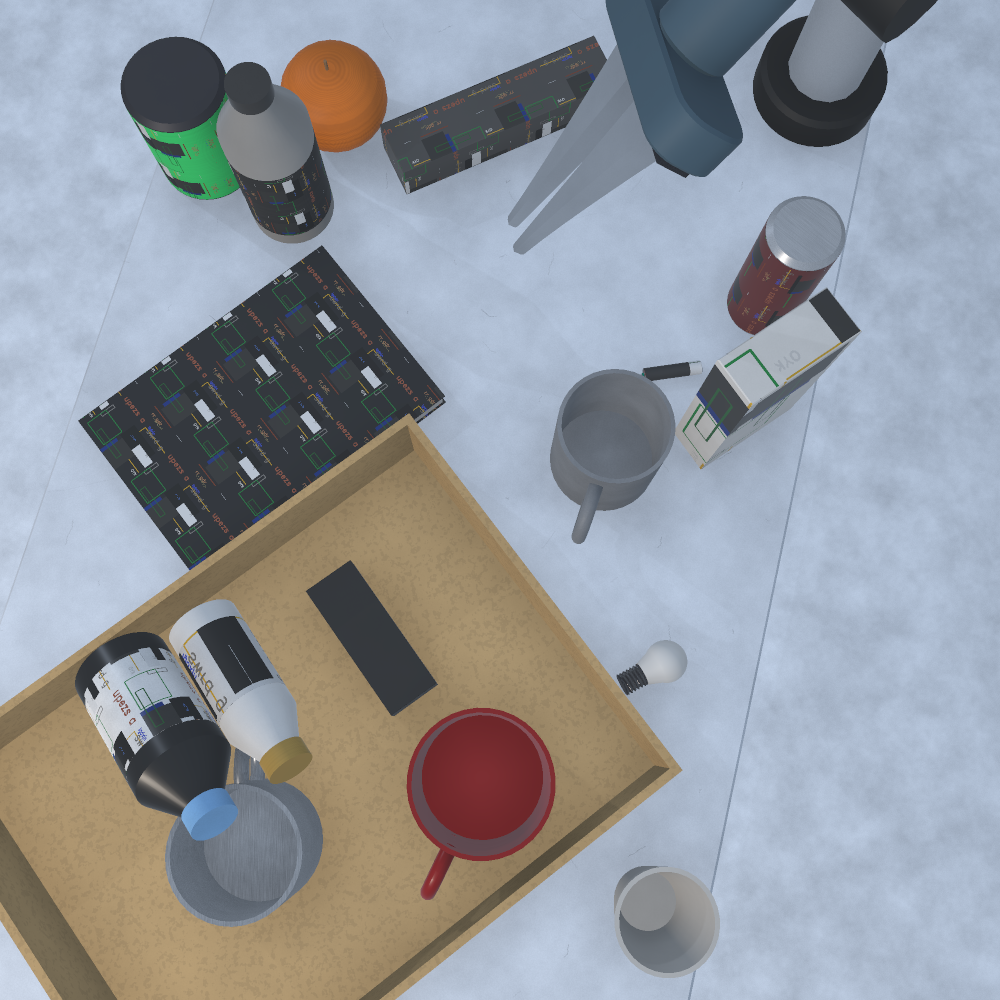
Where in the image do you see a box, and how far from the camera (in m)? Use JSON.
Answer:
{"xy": [491, 116], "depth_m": 0.867}

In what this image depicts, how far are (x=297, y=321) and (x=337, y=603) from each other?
0.22 meters

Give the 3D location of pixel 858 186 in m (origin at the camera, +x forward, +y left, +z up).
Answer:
(1.576, -0.499, 0.436)

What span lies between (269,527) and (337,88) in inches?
12.93

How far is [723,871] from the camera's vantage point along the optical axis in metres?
1.39

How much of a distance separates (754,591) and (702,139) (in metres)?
0.38

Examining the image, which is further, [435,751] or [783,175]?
[783,175]

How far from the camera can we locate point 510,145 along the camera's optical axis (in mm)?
892

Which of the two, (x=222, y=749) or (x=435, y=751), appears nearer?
(x=222, y=749)

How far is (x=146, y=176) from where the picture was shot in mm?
1570

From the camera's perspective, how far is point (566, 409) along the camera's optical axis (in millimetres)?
788

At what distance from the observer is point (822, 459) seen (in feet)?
4.91

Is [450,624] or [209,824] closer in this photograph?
[209,824]

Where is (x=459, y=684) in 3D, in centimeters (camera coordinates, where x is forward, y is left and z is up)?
(81.4, 2.9, -13.3)

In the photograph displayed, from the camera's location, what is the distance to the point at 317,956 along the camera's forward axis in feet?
2.54

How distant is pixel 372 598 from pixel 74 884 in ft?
0.93

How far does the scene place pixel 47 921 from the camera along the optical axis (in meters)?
0.75

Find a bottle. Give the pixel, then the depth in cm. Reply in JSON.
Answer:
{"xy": [159, 731], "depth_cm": 67.2}

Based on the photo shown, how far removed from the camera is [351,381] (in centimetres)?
84.5
